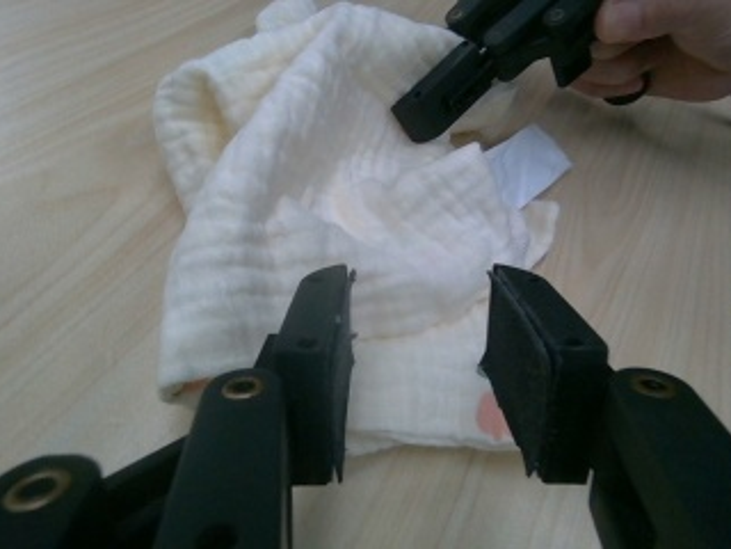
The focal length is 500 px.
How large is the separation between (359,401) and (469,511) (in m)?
0.05

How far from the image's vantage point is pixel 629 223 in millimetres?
240

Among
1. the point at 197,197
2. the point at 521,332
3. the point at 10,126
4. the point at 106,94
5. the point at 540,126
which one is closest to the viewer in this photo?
the point at 521,332

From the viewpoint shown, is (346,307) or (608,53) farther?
(608,53)

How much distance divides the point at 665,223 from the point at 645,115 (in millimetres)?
96

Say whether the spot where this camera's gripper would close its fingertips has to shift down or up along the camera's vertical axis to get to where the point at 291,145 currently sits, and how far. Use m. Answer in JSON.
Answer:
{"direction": "up", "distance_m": 0.050}

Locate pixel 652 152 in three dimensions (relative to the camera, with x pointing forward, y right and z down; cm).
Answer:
(28.3, 16.6, -7.1)

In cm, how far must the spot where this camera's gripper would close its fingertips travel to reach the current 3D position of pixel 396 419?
5.1

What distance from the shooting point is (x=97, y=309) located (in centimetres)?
15.2

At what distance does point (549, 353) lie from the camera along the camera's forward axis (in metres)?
0.07

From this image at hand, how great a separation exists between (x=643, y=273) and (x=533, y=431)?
17.7cm

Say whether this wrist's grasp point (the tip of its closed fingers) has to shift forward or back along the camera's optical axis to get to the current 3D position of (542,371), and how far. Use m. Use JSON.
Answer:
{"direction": "back", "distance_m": 0.039}

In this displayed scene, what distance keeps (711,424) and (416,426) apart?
3.79 inches

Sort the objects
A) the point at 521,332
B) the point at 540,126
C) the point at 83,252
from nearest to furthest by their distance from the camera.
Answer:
the point at 521,332, the point at 83,252, the point at 540,126

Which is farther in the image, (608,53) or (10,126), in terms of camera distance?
(608,53)

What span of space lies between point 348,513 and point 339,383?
7.8 cm

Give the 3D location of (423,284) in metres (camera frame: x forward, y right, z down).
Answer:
(0.167, 0.020, 0.003)

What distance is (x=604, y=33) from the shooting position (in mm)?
192

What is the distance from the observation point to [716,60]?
0.22 metres

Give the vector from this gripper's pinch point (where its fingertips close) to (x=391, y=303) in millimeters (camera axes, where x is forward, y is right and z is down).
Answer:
(50, -3, 2)

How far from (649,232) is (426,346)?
0.15 meters

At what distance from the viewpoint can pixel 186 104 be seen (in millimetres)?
166

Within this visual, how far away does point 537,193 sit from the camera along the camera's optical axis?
0.23 metres

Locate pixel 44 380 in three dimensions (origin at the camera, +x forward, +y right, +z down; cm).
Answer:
(13.8, -8.9, 2.9)

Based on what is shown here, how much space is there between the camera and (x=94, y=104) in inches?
7.81

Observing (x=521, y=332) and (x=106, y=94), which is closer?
(x=521, y=332)

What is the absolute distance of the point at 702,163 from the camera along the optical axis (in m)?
0.29
